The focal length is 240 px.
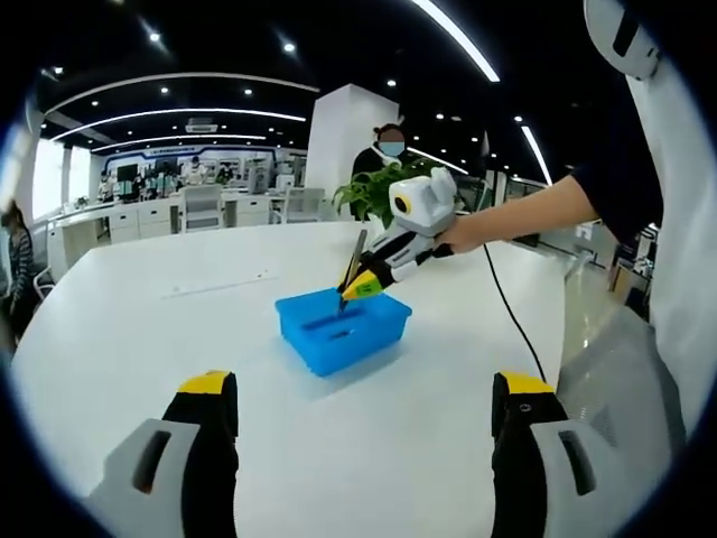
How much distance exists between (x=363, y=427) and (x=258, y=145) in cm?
646.4

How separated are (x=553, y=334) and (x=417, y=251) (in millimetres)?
404

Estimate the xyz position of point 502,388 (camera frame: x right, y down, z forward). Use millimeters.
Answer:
(62, 53, 83)

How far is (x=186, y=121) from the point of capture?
3.594 metres

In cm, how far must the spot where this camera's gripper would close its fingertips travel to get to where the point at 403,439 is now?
13.4

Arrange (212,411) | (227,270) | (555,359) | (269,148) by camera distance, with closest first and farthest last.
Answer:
(212,411), (555,359), (227,270), (269,148)

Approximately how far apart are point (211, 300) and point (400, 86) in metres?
3.903

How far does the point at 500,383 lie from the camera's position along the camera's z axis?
87 mm

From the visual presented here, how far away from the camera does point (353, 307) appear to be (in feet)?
1.357

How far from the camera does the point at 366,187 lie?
2.367 feet

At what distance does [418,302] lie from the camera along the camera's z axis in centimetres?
48.5

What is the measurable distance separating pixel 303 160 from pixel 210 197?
154.50 inches

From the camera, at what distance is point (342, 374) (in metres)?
0.269

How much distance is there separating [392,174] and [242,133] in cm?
593.9

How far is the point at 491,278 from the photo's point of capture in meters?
0.700

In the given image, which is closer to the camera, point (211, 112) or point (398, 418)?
point (398, 418)

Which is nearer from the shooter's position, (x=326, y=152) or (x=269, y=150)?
(x=326, y=152)

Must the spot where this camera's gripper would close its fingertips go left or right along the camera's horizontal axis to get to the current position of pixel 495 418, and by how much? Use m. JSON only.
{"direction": "right", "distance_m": 0.053}

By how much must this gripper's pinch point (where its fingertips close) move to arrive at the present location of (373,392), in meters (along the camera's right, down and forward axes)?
(0.008, 0.083, 0.131)

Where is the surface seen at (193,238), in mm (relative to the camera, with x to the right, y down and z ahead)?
(-654, -120, 734)

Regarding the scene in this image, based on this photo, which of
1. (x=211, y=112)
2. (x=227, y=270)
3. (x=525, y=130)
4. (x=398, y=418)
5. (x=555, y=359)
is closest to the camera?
(x=398, y=418)

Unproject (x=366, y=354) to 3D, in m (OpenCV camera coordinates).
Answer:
(0.005, 0.116, 0.307)

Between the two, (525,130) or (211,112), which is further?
(211,112)

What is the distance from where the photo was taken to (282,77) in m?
2.668

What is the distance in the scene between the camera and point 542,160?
3711 millimetres

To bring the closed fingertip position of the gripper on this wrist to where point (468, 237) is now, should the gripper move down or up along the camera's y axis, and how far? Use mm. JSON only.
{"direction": "up", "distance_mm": 103}

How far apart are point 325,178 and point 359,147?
2.306 ft
